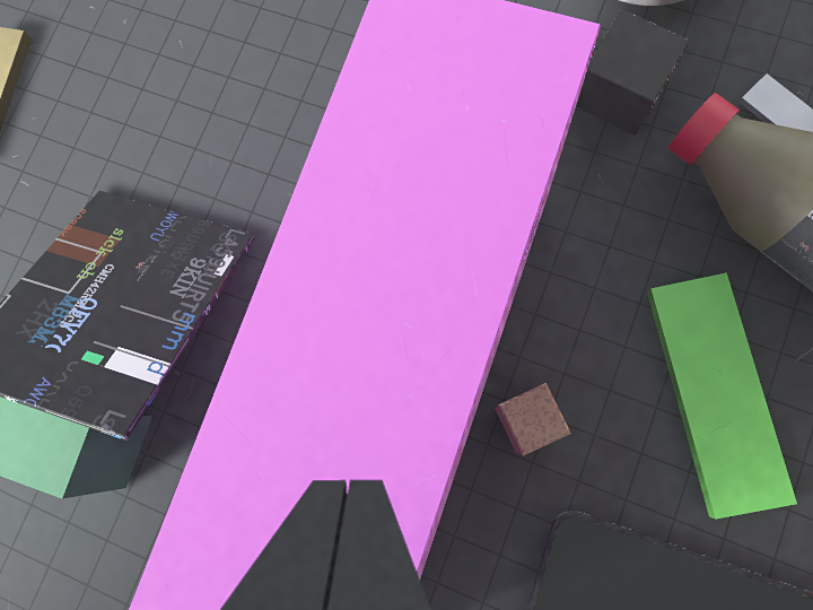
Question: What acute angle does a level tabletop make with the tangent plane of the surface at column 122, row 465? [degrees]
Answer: 90

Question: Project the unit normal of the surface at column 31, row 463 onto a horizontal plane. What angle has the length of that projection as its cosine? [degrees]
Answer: 90

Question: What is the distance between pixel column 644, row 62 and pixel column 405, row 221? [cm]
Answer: 18

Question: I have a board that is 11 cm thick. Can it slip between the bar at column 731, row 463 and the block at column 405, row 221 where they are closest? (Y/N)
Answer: N

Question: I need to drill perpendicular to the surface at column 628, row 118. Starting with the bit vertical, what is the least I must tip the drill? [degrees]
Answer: 90

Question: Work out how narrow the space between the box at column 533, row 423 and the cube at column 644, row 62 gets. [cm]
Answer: 14

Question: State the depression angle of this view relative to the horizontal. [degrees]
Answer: 78

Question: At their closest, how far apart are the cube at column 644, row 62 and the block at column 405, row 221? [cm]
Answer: 5

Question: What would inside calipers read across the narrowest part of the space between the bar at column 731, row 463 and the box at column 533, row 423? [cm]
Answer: 6

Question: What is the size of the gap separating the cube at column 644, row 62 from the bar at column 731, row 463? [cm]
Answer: 8

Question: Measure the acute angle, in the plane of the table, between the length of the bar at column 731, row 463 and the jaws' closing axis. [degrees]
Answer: 80

